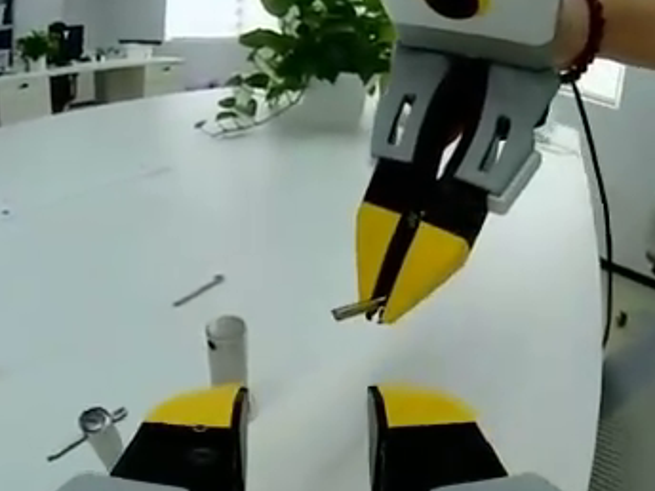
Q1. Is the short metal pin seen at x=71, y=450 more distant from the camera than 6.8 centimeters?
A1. Yes.

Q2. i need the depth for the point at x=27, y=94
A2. 203.3 centimeters.

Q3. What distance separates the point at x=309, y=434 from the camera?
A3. 20.3 centimeters.

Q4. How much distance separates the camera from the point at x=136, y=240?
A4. 35.6 centimeters.

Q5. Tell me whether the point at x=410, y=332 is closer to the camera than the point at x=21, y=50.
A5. Yes.

